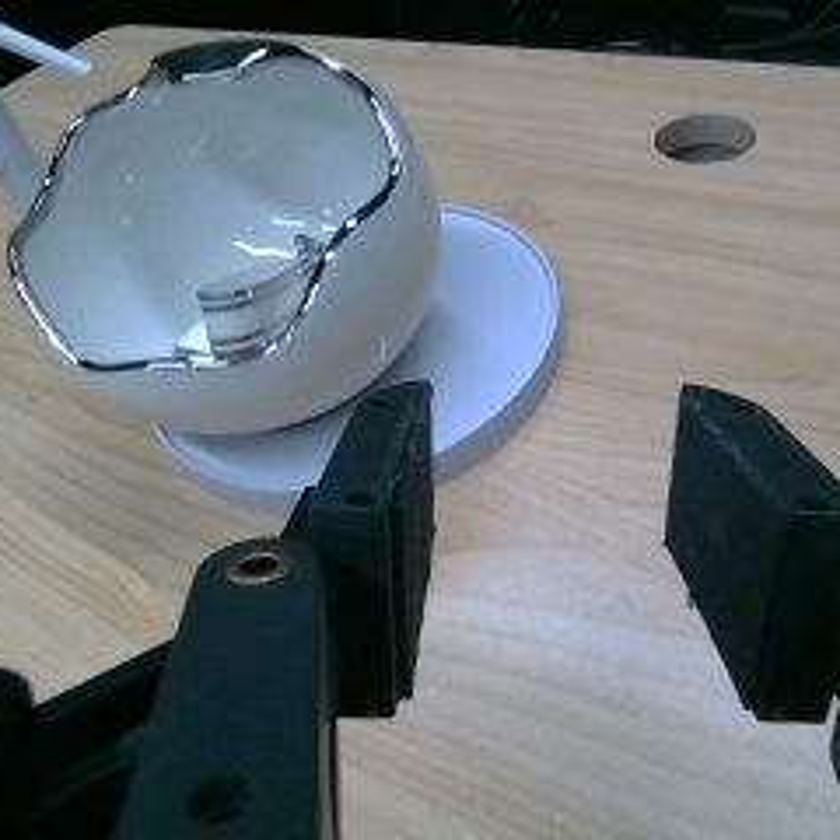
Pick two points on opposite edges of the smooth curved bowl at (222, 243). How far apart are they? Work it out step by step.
Real size ≈ 12.4 cm
Opposite edges: (70, 363), (400, 120)
Apparent size = √((400 - 70)² + (363 - 120)²) = 410 px
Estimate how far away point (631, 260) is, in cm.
32.8
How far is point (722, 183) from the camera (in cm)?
35.6
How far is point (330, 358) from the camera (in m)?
0.230
